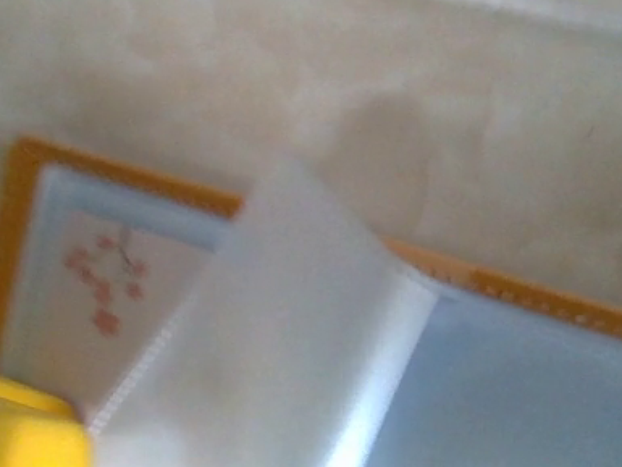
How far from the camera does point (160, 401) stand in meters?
0.127

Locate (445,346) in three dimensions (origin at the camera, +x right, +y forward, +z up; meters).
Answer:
(0.023, 0.111, -0.020)

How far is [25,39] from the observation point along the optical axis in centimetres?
14.9

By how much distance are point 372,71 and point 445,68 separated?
14 millimetres

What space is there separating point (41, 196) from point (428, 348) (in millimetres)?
94

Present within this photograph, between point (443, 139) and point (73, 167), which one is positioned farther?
point (73, 167)

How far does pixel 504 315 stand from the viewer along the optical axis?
4.44 inches

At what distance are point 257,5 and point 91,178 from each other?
0.052 meters

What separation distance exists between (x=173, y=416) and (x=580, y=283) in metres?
0.081

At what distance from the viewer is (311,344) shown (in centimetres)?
11.9

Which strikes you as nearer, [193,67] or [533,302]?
[533,302]

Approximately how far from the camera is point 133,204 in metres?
0.138

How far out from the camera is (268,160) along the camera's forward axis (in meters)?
0.131

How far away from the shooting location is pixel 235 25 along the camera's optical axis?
135 millimetres

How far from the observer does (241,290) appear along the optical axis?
0.124 meters

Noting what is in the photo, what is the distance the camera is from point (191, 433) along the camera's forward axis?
12.4 centimetres

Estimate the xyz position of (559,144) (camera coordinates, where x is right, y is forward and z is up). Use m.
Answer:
(0.044, 0.117, 0.015)

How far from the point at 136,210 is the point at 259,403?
0.050 meters

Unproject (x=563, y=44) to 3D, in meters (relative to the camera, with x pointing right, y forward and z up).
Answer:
(0.044, 0.118, 0.033)
